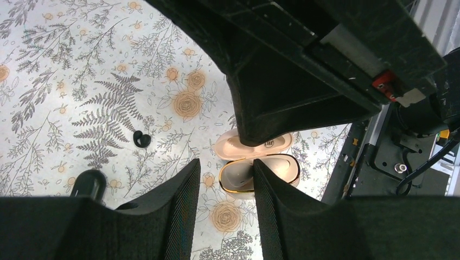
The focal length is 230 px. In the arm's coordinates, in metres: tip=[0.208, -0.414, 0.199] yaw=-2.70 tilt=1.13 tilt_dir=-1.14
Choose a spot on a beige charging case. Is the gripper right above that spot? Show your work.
Beige charging case: at (232, 151)
Going straight down, the gripper lands at: (227, 162)
Gap right in the picture ~ 0.004 m
Gap up in the picture ~ 0.008 m
Picture right, in the arm's axes = (cos(yaw), sin(yaw)) = (cos(-2.70), sin(-2.70)) = (-0.904, -0.427)
Picture up, in the arm's axes = (-sin(yaw), cos(yaw)) = (0.427, -0.904)
Move = gap right * picture right + gap up * picture up = 0.004 * (-0.904, -0.427) + 0.008 * (0.427, -0.904) = (0.000, -0.009) m
Target = tip + move = (0.208, -0.414) + (0.000, -0.009) = (0.208, -0.423) m
Distance to move = sqrt(0.000**2 + (-0.009)**2) = 0.009 m
Lined up (within 0.02 m)? 0.009 < 0.02, so yes
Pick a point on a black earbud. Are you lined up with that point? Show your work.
Black earbud: at (139, 137)
Going straight down, the gripper lands at: (227, 162)
Gap right in the picture ~ -0.127 m
Gap up in the picture ~ 0.058 m
Picture right, in the arm's axes = (cos(yaw), sin(yaw)) = (cos(-2.70), sin(-2.70)) = (-0.904, -0.427)
Picture up, in the arm's axes = (-sin(yaw), cos(yaw)) = (0.427, -0.904)
Move = gap right * picture right + gap up * picture up = -0.127 * (-0.904, -0.427) + 0.058 * (0.427, -0.904) = (0.140, 0.002) m
Target = tip + move = (0.208, -0.414) + (0.140, 0.002) = (0.348, -0.412) m
Distance to move = sqrt(0.140**2 + 0.002**2) = 0.140 m
Lined up (within 0.02 m)? 0.140 >= 0.02, so no
